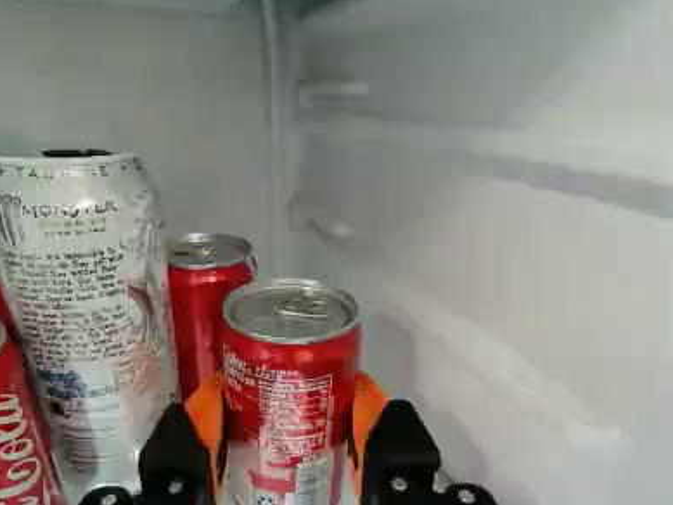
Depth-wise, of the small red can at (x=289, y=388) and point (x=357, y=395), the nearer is the small red can at (x=289, y=388).
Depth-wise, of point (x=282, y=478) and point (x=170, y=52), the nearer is point (x=282, y=478).
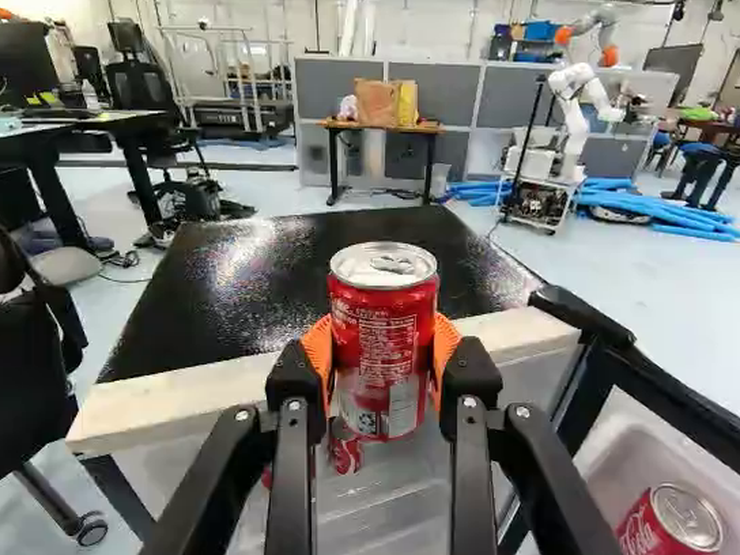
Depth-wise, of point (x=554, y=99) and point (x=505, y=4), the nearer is point (x=554, y=99).
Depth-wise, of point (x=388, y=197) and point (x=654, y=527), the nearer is point (x=654, y=527).
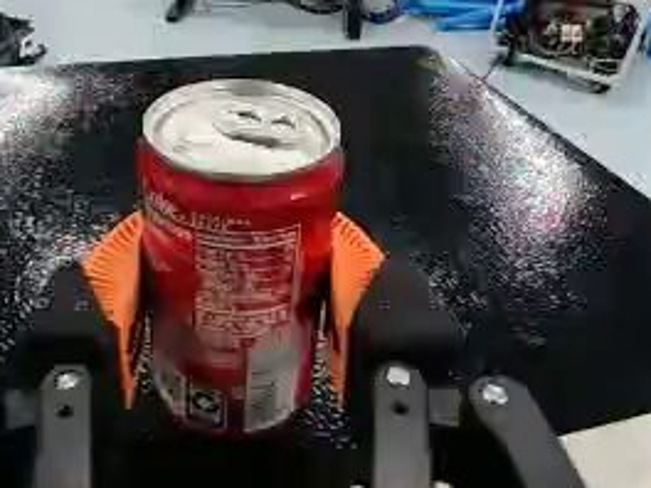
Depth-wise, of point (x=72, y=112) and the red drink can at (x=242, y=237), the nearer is the red drink can at (x=242, y=237).
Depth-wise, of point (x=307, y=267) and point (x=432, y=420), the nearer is point (x=432, y=420).
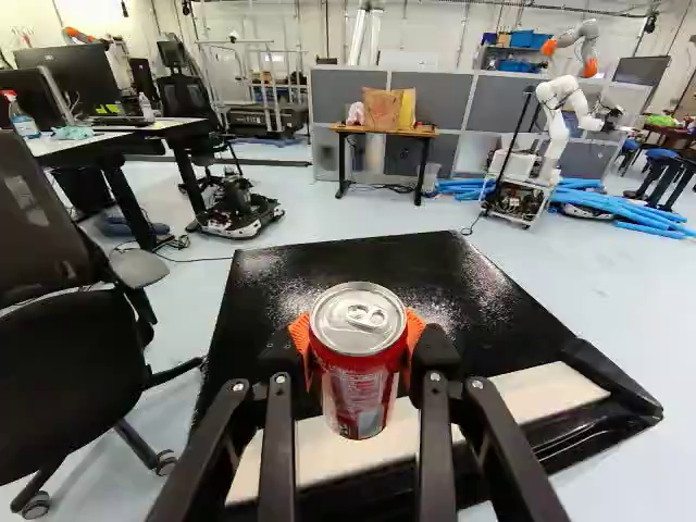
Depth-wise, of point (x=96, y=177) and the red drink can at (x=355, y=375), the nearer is the red drink can at (x=355, y=375).
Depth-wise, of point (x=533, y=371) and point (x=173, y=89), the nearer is point (x=533, y=371).
